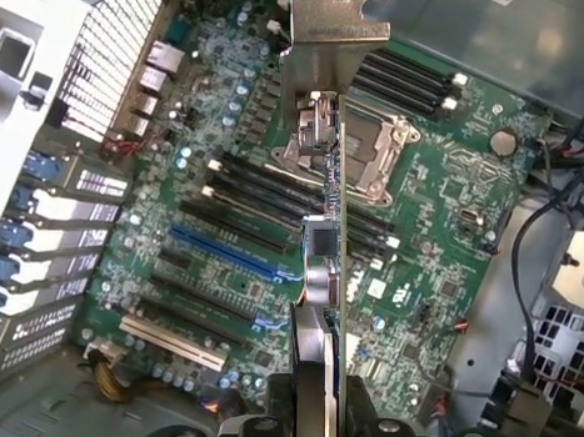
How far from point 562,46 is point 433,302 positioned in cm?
19.9

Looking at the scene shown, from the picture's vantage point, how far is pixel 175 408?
1.197 feet

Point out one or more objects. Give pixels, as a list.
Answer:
- gpu [327,296]

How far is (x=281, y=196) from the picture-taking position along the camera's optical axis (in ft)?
1.27

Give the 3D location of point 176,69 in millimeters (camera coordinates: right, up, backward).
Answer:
(-84, 109, -363)

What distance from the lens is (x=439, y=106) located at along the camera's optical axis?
37.8 centimetres

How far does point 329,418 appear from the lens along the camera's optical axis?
0.446 ft

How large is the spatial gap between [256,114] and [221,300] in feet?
0.49

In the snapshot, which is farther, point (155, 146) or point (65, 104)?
point (155, 146)

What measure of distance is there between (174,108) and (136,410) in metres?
0.23

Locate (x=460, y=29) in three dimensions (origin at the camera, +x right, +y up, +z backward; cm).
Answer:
(11.5, 12.9, -34.2)

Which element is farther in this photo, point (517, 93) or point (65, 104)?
point (517, 93)

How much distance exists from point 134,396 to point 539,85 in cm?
37.3

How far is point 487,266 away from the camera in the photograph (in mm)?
393

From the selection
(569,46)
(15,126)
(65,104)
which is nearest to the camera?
(15,126)

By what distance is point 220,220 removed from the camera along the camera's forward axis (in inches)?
15.18

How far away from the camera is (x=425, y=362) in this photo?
391 mm

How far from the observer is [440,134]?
1.288 feet
